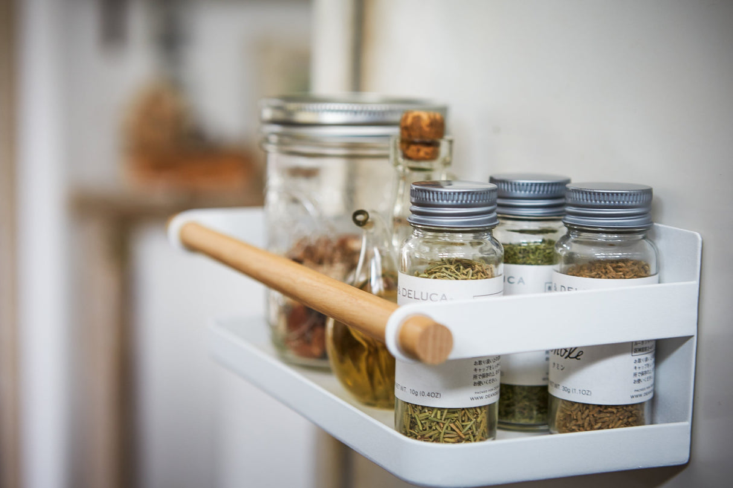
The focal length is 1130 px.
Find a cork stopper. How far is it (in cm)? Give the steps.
Position in the image: (421, 135)
Edge pixels: (417, 160), (424, 111)
Span in pixels = √((424 - 417)² + (160 - 111)²) = 49 px
True span ≈ 2.2 cm
Depth = focal length · true span / span in pixels = 1130 · 2.2 / 49 = 50.7 cm
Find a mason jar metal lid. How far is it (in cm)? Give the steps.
Position in the image: (339, 113)
Edge pixels: (259, 117), (447, 110)
Span in pixels = √((447 - 259)² + (117 - 110)²) = 188 px
True span ≈ 9.3 cm
Depth = focal length · true span / span in pixels = 1130 · 9.3 / 188 = 55.9 cm
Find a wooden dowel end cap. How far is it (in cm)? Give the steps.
Position in the image: (425, 339)
Edge pixels: (401, 326), (449, 353)
Span in pixels = √((449 - 401)² + (353 - 326)²) = 55 px
True span ≈ 1.9 cm
Depth = focal length · true span / span in pixels = 1130 · 1.9 / 55 = 39.0 cm
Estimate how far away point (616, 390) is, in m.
0.457
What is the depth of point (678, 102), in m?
0.470
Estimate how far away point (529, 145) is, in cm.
55.3
